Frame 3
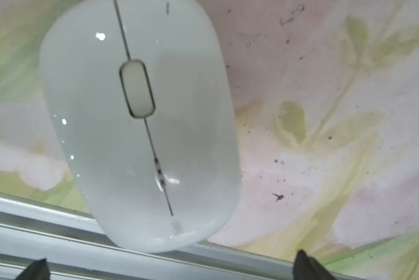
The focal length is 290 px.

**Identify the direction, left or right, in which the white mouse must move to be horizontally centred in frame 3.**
right

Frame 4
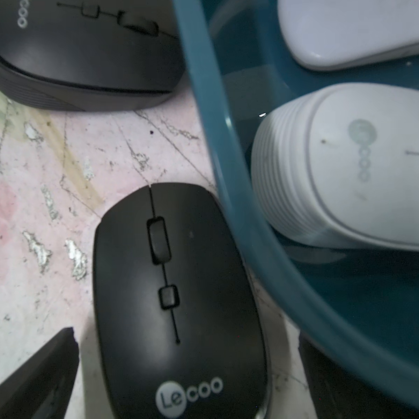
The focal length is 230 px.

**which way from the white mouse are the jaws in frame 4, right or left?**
left

